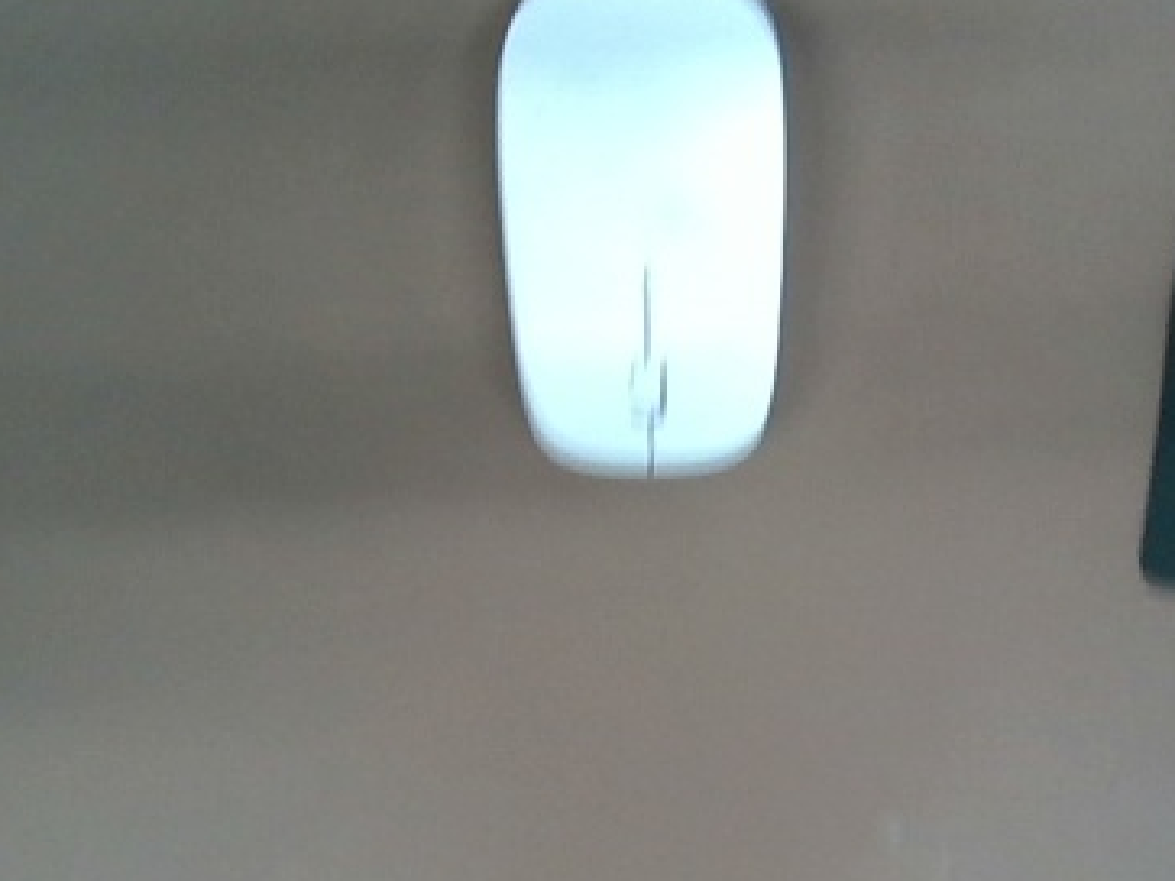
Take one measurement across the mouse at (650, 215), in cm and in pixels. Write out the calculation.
True size ≈ 6.1 cm
Opposite edges: (500, 215), (784, 215)
Apparent size = 784 − 500 = 284 px
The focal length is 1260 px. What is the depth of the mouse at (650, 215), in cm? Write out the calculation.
Distance = focal length × true size ÷ apparent size = 1260 × 6.1 ÷ 284 = 27.1 cm
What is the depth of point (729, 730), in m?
0.369
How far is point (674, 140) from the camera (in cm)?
26.1
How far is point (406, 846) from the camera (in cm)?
39.2
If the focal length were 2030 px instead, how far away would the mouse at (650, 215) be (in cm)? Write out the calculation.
Distance = focal length × true size ÷ apparent size = 2030 × 6.1 ÷ 284 = 43.6 cm
